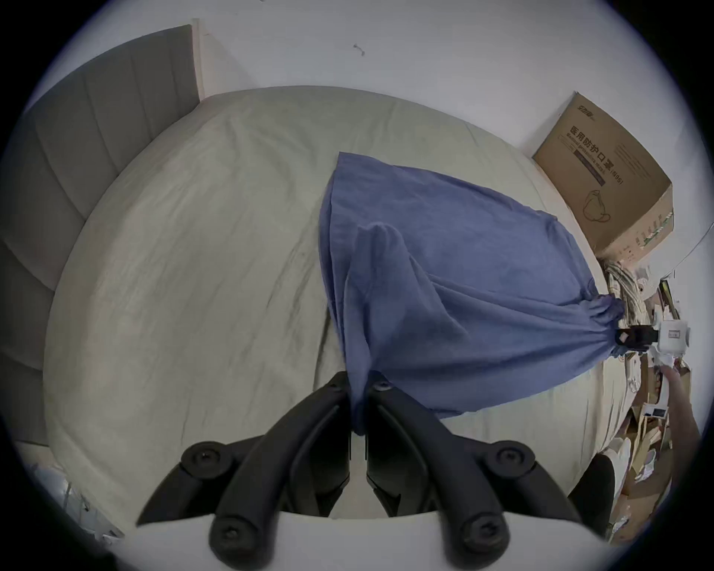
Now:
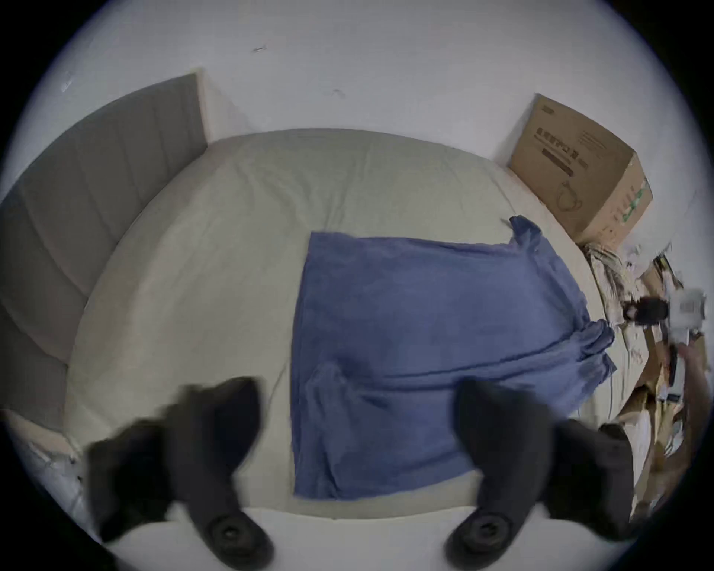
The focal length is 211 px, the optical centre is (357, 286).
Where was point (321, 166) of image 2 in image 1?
[333, 126]
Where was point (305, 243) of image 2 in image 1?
[308, 228]
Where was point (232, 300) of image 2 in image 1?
[200, 315]
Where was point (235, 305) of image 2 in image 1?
[205, 322]
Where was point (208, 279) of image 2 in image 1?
[170, 277]
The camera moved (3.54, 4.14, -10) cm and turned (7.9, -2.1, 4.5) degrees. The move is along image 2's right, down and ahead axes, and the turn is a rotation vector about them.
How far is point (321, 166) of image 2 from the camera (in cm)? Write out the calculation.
Same point in image 1: (333, 126)
Lens distortion: too large to triangulate
Depth ≈ 50.5 cm
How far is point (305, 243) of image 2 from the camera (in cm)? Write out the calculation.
Same point in image 1: (308, 228)
Lens distortion: small
Without the rotation = (308, 228) rotated by (-7.9, 2.1, -4.5) degrees = (314, 262)
Disparity in y = 262 - 243 = 19 px
Pixels from centre = 262 - 286 = -24 px
Depth = (focal length * move down - pixels from centre * move ahead) / disparity = (211 * 4.14 - (-24) * (-10)) / 19 = (873.54 - 240) / 19 = 633.54 / 19 = 33.3 cm
